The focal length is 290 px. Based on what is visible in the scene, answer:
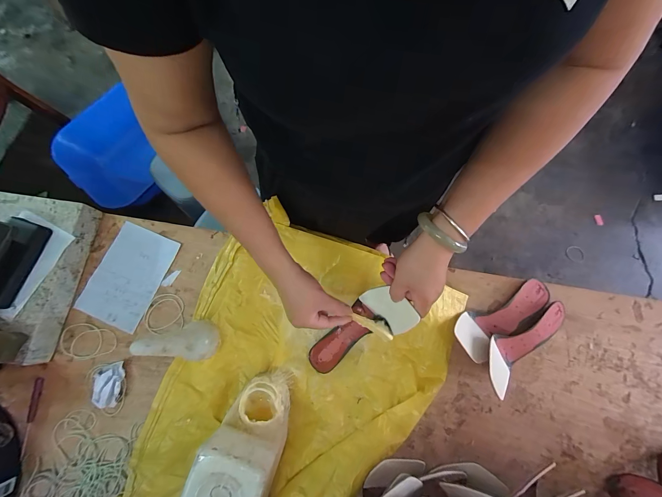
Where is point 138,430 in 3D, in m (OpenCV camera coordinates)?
(-0.346, 0.326, 0.518)

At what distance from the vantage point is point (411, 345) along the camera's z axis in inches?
20.17

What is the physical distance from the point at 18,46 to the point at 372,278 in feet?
7.554

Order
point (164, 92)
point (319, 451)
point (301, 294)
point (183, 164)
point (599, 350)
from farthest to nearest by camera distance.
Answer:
point (599, 350) → point (319, 451) → point (301, 294) → point (183, 164) → point (164, 92)

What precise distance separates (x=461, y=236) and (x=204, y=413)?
0.504m

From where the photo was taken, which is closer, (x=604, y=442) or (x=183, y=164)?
(x=183, y=164)

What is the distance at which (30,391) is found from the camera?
0.530 meters

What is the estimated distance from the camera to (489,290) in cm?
55.8

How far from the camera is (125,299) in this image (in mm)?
569

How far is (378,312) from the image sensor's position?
0.475m

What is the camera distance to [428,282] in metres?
0.362

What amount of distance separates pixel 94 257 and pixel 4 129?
134.7 centimetres

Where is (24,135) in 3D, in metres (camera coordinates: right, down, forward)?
(-1.484, -0.545, 1.396)

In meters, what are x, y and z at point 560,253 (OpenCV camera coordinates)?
(1.038, 0.021, 1.305)

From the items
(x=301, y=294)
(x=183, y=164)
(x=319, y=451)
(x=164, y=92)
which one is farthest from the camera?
(x=319, y=451)

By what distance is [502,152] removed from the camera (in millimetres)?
304

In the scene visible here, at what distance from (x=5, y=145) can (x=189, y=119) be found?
1719 mm

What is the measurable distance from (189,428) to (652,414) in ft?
2.652

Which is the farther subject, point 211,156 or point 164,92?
point 211,156

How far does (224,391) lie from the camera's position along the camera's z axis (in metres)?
0.514

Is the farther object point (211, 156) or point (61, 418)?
point (61, 418)

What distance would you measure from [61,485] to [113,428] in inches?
4.38

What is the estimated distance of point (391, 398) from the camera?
1.641ft
